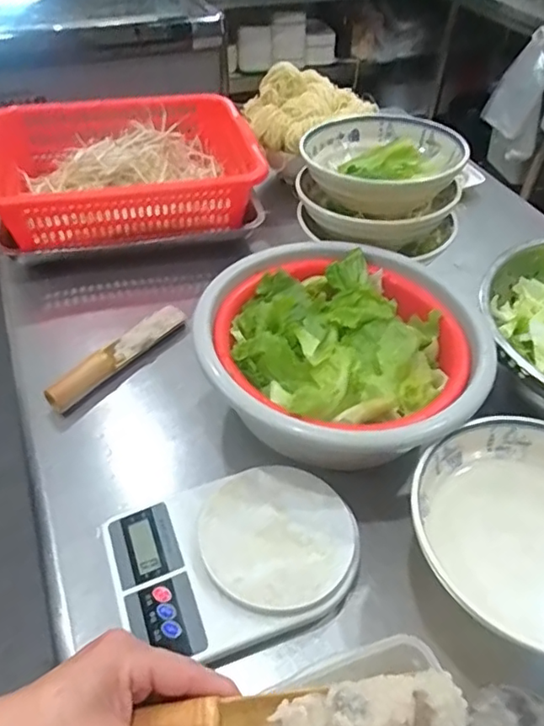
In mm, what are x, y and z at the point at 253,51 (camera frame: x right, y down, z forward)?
(-74, -1271, 2377)

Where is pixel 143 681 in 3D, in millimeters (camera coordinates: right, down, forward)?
(-64, 159, 290)

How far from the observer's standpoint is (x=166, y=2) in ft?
7.131

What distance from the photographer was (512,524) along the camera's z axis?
1.784ft

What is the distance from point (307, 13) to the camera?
2.350 meters

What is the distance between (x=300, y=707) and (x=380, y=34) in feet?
9.180

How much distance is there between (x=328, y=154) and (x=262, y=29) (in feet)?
5.907

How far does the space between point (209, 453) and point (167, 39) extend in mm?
1691

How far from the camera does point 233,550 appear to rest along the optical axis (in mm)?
505

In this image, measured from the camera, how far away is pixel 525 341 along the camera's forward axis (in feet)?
2.066

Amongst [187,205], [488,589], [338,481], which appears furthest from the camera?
[187,205]

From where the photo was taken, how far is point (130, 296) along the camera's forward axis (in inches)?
31.90

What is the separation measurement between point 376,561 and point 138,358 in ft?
1.190

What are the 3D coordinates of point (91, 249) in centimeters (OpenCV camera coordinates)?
(-25.8, -16.2, 83.3)

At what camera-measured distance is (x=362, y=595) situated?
20.68 inches

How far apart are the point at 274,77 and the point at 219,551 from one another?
31.22 inches

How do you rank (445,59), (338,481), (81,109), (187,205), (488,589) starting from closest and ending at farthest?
1. (488,589)
2. (338,481)
3. (187,205)
4. (81,109)
5. (445,59)

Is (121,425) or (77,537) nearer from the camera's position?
(77,537)

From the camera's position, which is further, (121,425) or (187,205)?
(187,205)

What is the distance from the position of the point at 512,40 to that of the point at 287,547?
2355 millimetres

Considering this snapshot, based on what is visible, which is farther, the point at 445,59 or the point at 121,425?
the point at 445,59

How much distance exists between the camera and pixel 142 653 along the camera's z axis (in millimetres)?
294

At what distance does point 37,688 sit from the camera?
0.274m
